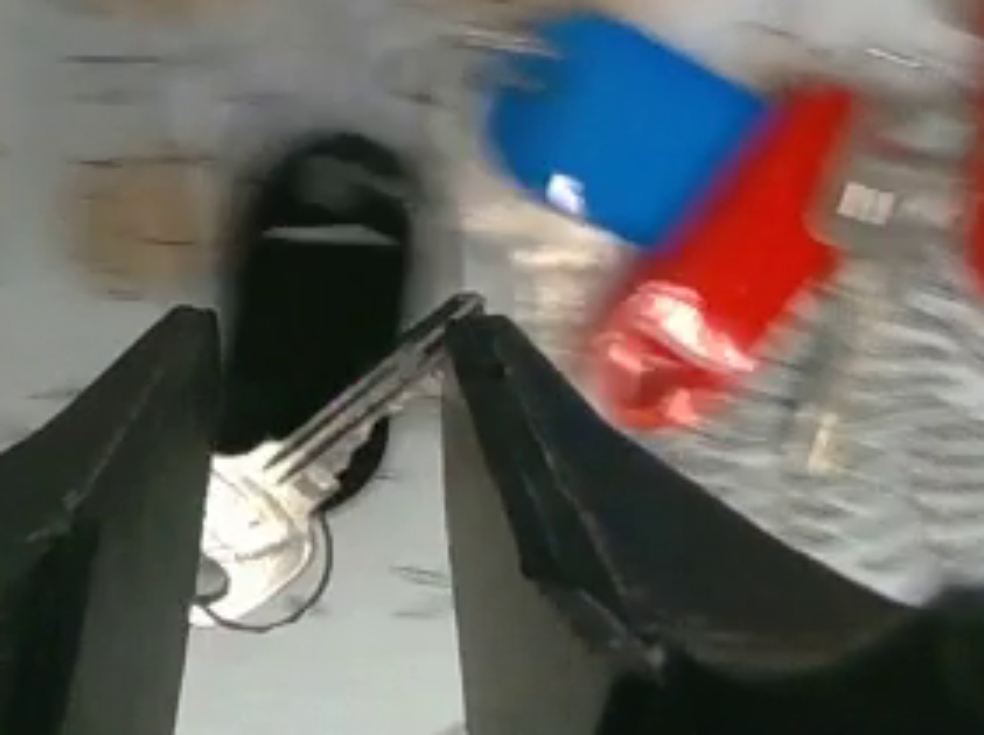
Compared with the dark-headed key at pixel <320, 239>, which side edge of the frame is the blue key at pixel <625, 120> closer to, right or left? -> Right
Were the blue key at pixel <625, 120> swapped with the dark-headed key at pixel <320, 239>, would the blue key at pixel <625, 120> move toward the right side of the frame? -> No
